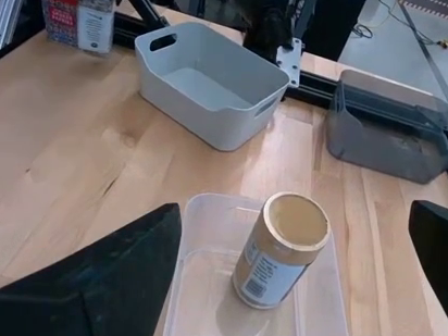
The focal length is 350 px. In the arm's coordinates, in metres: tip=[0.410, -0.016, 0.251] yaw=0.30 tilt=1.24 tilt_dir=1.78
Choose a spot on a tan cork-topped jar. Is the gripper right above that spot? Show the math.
Tan cork-topped jar: at (281, 251)
Going straight down, the gripper lands: below the image
Error right in the image ≈ 0.045 m
Error up in the image ≈ 0.092 m
Image right, in the arm's axes = (cos(yaw), sin(yaw)) = (cos(0.30), sin(0.30)) = (0.955, 0.296)
Image up, in the arm's axes = (-sin(yaw), cos(yaw)) = (-0.296, 0.955)
Move = error right × image right + error up × image up = 0.045 × (0.955, 0.296) + 0.092 × (-0.296, 0.955) = (0.016, 0.101) m
Target = tip + move = (0.410, -0.016) + (0.016, 0.101) = (0.426, 0.085) m
Length of the move = √(0.016² + 0.101²) = 0.102 m
Lined up (within 0.02 m)? 0.102 ≥ 0.02, so no
